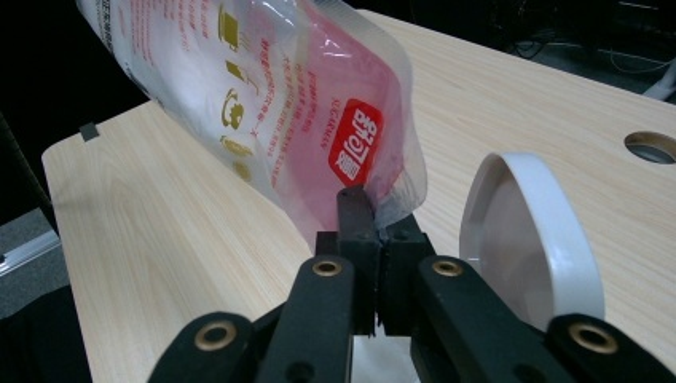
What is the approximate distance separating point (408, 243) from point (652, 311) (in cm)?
27.0

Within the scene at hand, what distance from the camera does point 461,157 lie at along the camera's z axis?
367 mm

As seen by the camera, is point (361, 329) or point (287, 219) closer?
point (361, 329)

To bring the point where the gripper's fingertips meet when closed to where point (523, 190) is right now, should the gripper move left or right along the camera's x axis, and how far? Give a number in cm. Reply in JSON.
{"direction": "right", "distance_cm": 4.6}

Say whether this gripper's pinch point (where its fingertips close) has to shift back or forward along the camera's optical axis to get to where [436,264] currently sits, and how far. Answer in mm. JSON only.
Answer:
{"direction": "back", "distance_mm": 39}

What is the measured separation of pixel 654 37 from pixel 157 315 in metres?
2.141

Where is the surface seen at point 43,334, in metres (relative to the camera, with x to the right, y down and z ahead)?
(-0.314, 0.153, 0.368)

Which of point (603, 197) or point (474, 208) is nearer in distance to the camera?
point (474, 208)

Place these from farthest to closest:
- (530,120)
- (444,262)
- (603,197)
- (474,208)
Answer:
(530,120), (603,197), (474,208), (444,262)

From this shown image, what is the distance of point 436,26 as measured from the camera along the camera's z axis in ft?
4.931

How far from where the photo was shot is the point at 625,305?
0.806 ft

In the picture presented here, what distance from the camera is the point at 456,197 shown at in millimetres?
333

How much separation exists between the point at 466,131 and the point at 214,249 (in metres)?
0.299

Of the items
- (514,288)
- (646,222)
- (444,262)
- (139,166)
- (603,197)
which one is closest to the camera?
(444,262)

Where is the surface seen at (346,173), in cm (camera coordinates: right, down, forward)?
(0.3, -0.6, 11.9)

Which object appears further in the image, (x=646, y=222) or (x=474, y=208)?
(x=646, y=222)

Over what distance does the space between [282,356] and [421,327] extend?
3.7 centimetres

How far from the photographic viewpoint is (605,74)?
144.0 cm

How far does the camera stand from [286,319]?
2.23 inches

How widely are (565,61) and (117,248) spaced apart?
183.2cm

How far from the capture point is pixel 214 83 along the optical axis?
15.8 cm

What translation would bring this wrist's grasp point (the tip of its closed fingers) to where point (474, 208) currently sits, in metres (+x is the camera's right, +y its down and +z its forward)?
(0.053, 0.001, 0.044)

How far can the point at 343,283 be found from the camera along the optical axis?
0.067 m

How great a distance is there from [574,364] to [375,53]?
0.258 ft

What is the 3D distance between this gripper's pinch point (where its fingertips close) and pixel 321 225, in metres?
0.037

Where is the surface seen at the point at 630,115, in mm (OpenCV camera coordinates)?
(321, -83, 377)

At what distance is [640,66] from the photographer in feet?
4.712
